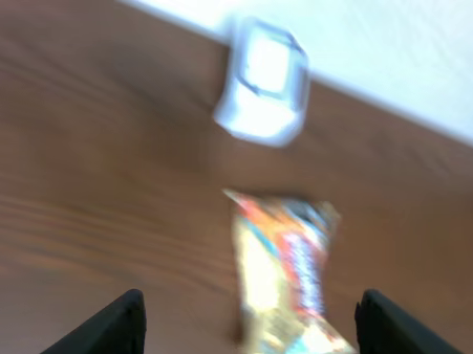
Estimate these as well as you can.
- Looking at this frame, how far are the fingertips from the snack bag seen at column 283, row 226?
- 30.3 centimeters
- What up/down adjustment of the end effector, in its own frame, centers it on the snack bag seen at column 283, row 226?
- down 14.1 centimeters
